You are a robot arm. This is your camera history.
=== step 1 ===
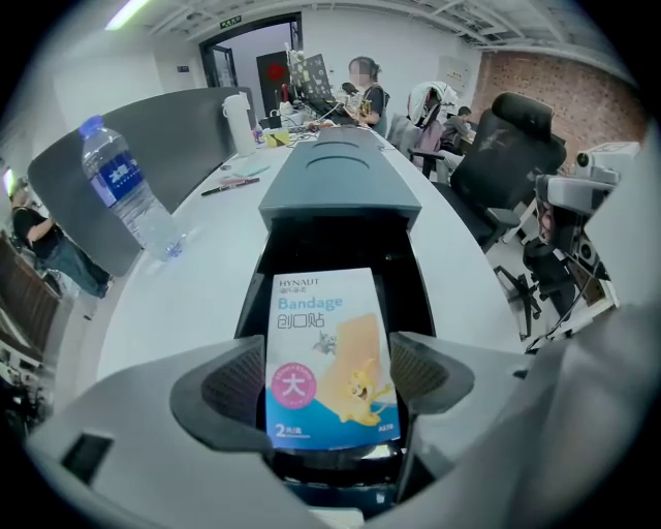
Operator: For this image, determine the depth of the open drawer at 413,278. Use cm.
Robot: 11.2 cm
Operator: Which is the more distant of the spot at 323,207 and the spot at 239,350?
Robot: the spot at 323,207
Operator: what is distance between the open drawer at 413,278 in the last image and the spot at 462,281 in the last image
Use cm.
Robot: 10.5 cm
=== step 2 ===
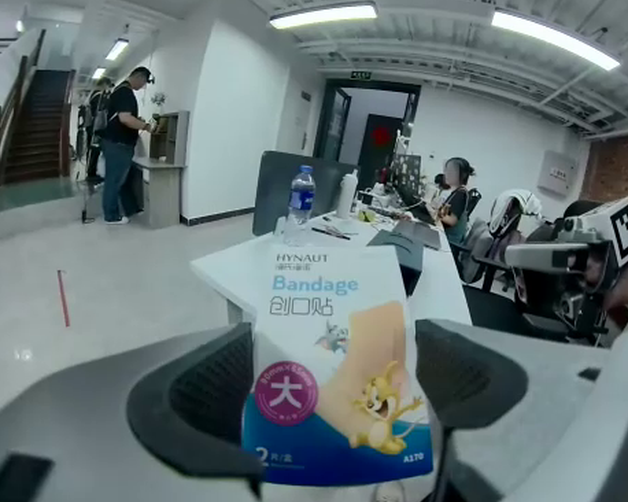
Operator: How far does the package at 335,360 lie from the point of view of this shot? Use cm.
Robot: 9.1 cm
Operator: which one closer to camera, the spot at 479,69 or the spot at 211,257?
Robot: the spot at 211,257
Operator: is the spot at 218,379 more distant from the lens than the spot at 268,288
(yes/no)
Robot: no
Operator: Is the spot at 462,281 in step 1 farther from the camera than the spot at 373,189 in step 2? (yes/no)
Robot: no
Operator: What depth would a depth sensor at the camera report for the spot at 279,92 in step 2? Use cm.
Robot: 243.2 cm
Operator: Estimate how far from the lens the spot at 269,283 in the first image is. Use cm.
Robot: 12.7 cm
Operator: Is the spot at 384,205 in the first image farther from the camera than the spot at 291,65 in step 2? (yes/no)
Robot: no
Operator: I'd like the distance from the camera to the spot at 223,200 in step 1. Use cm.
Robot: 26.4 cm
